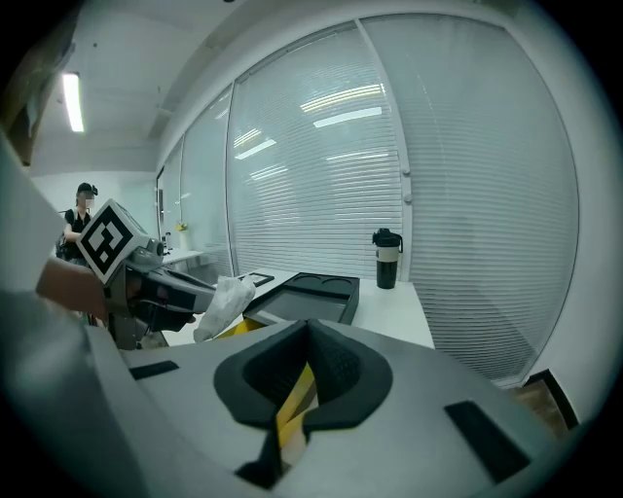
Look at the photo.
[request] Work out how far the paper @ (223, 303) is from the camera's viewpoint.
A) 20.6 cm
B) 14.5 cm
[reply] B
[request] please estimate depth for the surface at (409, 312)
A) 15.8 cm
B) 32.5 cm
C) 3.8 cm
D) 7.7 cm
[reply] B
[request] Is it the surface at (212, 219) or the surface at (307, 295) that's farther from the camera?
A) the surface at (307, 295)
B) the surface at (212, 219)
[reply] B
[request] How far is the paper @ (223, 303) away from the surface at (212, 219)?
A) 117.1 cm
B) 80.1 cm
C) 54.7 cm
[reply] A
